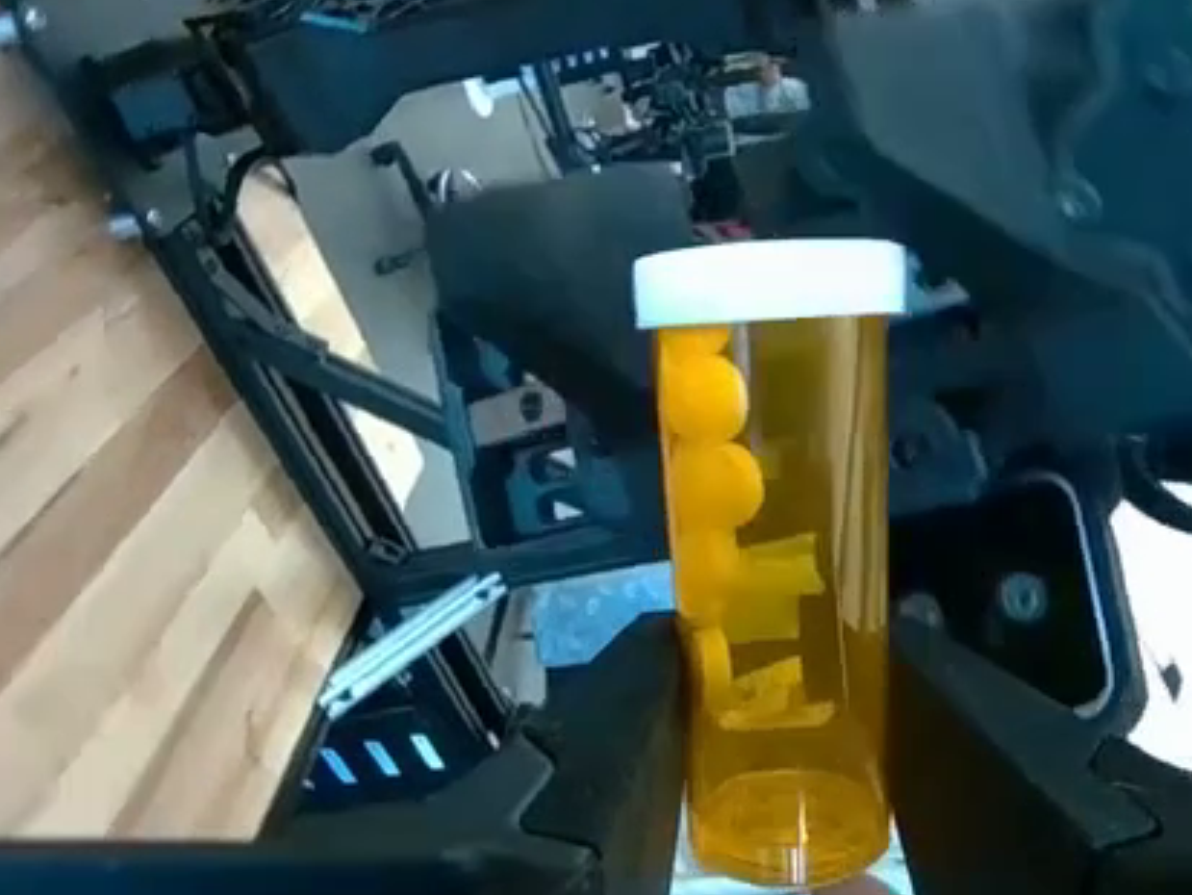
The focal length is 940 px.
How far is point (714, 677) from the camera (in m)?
0.09
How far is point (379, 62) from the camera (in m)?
0.48
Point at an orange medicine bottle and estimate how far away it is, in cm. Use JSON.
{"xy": [766, 313], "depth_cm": 8.5}
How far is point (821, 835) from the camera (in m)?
0.09
